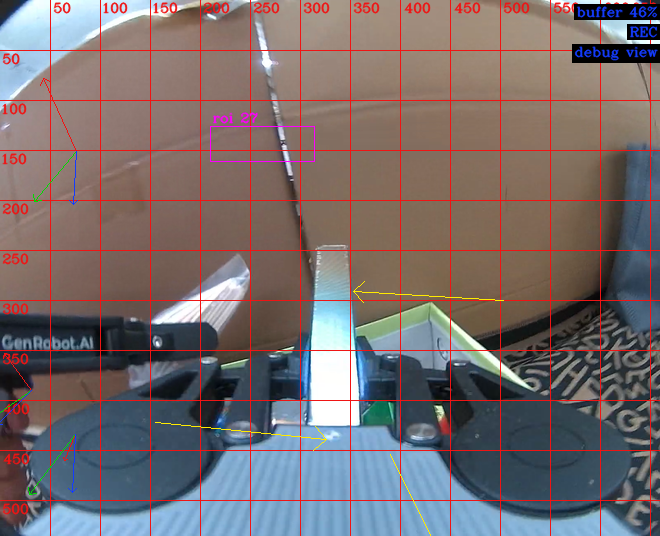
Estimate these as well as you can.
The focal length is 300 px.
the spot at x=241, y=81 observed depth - 24.4 cm
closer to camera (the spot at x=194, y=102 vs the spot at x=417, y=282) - The spot at x=194, y=102
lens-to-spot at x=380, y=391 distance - 8.9 cm
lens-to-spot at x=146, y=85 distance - 22.9 cm
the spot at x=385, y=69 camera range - 25.6 cm
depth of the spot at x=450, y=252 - 32.2 cm
